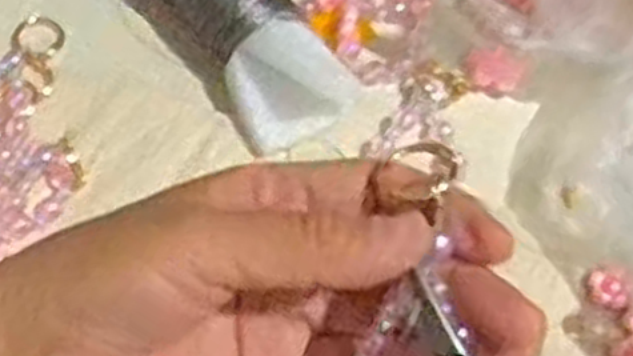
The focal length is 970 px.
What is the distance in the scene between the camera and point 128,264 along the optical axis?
26.2cm

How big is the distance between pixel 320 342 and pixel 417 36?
17.4 centimetres

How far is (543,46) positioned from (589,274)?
89 mm

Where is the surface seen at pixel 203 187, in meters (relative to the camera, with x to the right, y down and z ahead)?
(-0.034, 0.003, 0.291)

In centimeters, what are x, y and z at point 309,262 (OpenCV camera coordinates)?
(-0.2, 2.2, 25.8)

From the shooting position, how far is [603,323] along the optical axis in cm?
38.4

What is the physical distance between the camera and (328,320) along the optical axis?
30.2 cm

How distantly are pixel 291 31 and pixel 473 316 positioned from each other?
0.520 feet

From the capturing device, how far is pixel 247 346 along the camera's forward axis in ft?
0.98

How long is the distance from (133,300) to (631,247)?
0.21 m

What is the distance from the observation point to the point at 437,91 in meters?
0.42

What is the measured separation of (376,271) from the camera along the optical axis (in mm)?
261

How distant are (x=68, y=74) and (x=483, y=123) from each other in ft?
0.58

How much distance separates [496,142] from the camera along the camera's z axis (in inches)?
16.44

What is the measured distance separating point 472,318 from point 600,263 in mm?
139

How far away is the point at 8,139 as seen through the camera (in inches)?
14.89

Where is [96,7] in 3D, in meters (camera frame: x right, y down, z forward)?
(-0.099, -0.077, 0.425)

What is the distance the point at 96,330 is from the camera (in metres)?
0.26
